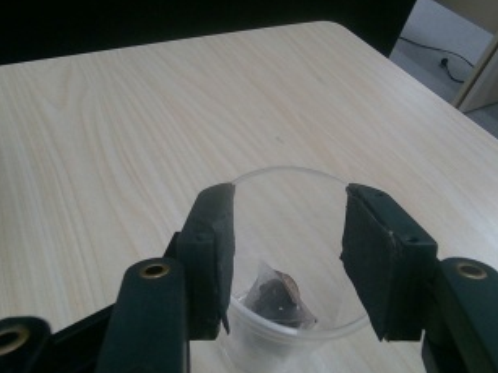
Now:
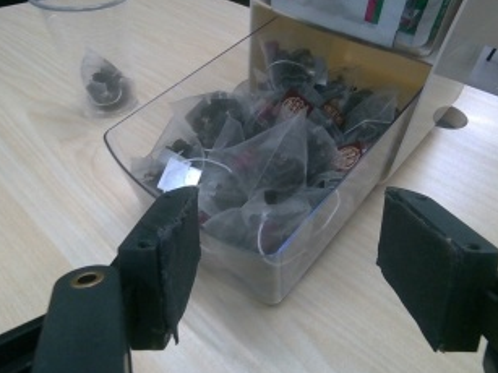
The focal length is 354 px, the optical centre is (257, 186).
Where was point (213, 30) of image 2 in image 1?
[415, 158]
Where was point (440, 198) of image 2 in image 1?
out of view
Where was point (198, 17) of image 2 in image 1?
[391, 120]
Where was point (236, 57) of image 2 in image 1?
out of view
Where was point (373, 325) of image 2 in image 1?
out of view
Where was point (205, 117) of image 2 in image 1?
out of view
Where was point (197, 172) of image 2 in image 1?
out of view
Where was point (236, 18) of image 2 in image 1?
[444, 135]
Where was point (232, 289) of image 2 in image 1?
out of view
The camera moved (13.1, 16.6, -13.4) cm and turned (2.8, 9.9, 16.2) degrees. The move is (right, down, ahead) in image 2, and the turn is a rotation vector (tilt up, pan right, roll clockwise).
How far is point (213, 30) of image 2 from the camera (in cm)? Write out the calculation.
In image 1: (415, 158)
Lens distortion: small
Corrected for the turn = (415, 158) rotated by (-2.8, -9.9, -16.2) degrees = (336, 144)
Disparity in x = 336 - 213 = 123 px
Pixels from centre = 336 - 257 = 79 px
Depth = (focal length · move right - pixels from centre · move ahead) / disparity = (354 · 13.1 - 79 · (-13.4)) / 123 = (4637.4 - (-1058.6)) / 123 = 5696 / 123 = 46.3 cm
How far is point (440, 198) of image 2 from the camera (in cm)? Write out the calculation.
In image 1: out of view, so can't triangulate
Depth ≈ 25.6 cm
